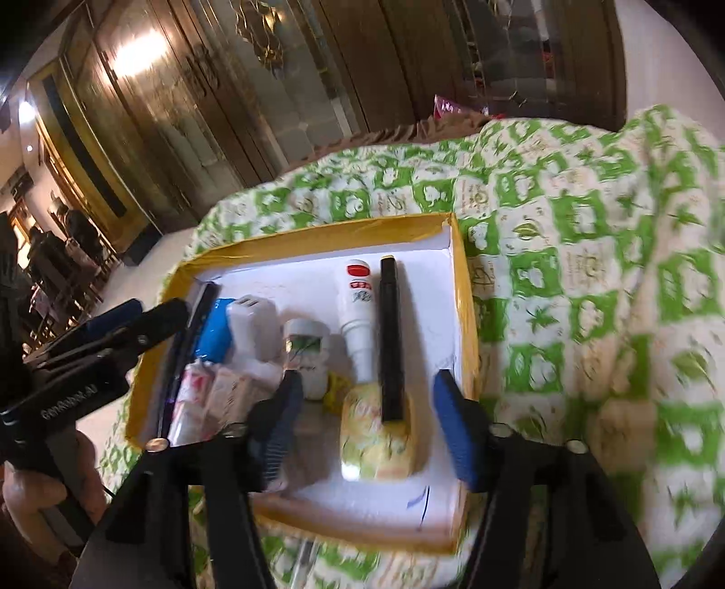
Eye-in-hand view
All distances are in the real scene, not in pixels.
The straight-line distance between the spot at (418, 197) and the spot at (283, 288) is 6 in.
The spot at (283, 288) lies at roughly 10 in from the camera.
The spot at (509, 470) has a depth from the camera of 2 in.
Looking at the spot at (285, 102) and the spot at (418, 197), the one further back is the spot at (285, 102).
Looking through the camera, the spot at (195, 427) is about 7 in away.
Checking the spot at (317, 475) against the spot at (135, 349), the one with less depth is the spot at (135, 349).
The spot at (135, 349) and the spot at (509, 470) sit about 6 in from each other.
